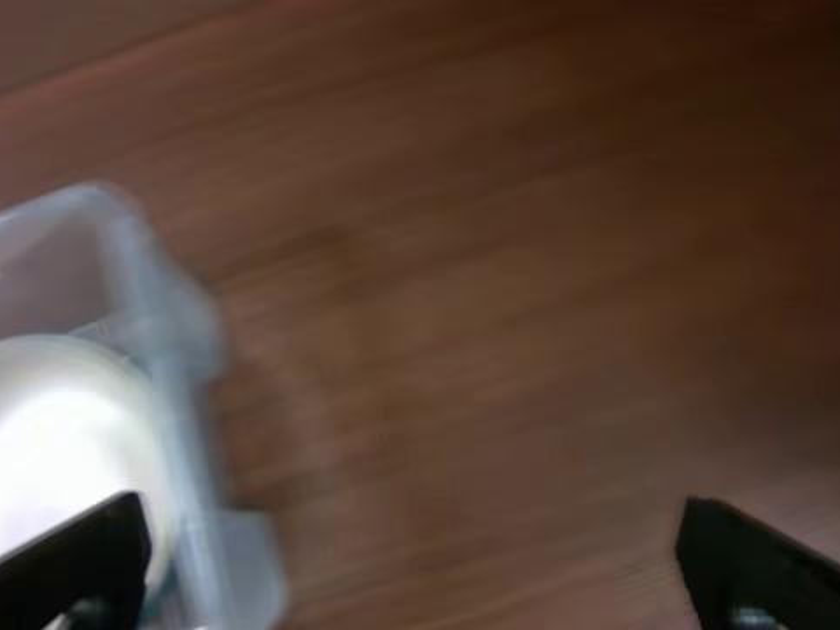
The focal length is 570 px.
Camera-to-container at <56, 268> range?
33.8 cm.

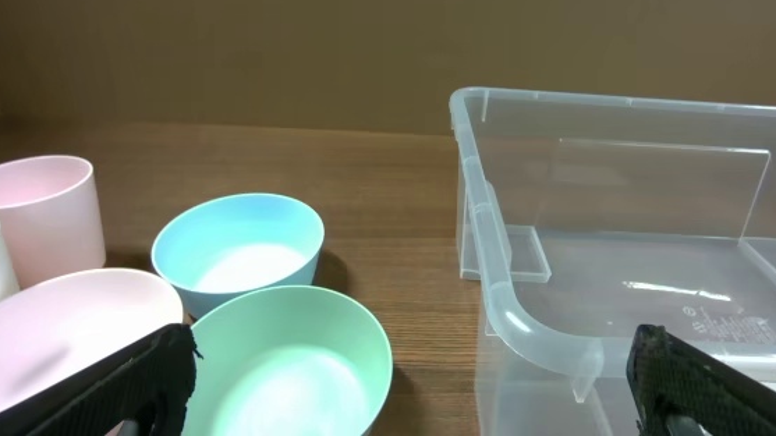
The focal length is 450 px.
Camera-to-container at <659, 212> range?
41.9 cm.

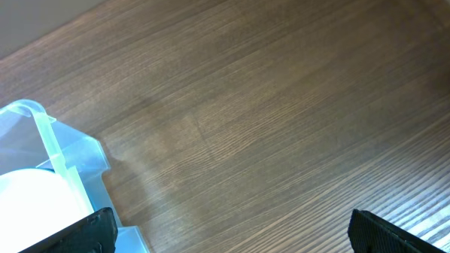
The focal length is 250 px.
Camera-to-container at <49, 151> range?
27.3 cm.

